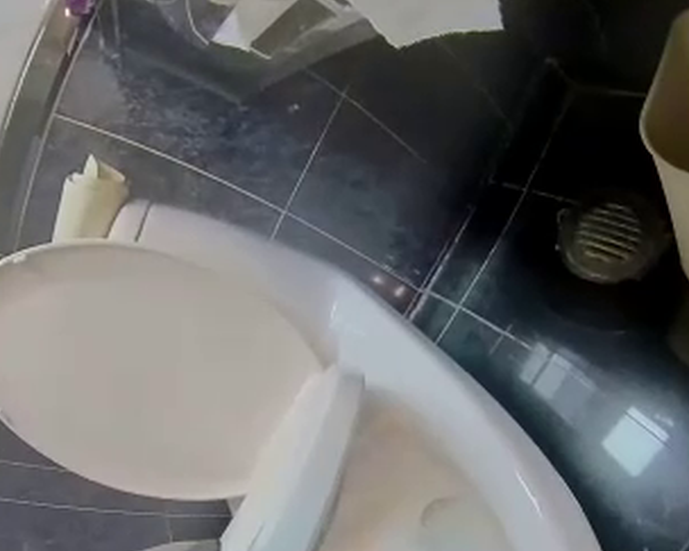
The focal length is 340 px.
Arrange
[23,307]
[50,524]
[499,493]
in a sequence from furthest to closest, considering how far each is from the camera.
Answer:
[50,524]
[23,307]
[499,493]

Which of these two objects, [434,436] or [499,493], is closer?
[499,493]

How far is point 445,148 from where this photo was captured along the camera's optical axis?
767mm

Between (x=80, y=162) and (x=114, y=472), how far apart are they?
1.538ft

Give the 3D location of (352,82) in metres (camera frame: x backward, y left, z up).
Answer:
(-0.620, -0.024, 0.343)

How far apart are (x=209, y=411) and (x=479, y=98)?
825mm

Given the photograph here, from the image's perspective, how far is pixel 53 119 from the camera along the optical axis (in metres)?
0.392

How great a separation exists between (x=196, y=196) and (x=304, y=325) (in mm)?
301

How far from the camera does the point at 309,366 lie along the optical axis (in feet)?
1.319

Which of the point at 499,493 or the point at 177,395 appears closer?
the point at 499,493

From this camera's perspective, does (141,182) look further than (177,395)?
Yes

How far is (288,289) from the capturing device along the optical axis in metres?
0.430

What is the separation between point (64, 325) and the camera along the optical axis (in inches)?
11.91

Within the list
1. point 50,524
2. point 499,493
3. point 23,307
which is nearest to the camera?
point 499,493

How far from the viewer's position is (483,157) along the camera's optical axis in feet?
2.730

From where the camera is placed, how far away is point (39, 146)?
389 mm

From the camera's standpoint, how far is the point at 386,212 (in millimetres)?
743

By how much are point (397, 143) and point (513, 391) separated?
516 millimetres

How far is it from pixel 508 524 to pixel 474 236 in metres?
0.694

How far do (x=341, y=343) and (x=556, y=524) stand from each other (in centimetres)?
30.1

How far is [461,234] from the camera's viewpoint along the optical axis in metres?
0.858

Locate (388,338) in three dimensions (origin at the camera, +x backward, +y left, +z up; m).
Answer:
(-0.389, -0.051, -0.070)

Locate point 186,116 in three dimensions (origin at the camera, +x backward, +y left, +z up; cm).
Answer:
(-49.9, 22.6, 25.7)
